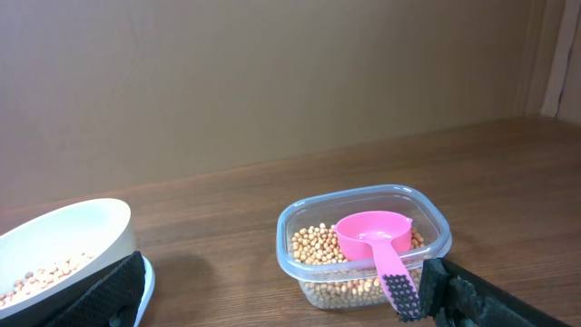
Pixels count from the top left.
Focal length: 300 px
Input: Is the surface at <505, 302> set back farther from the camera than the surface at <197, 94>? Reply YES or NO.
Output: NO
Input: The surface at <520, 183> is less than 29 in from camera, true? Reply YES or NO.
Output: YES
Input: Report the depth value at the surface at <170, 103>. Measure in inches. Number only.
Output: 22.8
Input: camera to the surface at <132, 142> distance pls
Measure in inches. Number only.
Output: 24.1
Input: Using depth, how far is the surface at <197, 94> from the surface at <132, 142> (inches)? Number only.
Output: 7.0
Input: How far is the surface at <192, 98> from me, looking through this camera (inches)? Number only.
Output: 22.7
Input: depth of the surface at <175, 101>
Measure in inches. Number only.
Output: 22.8
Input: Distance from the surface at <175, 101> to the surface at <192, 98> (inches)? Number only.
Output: 1.3
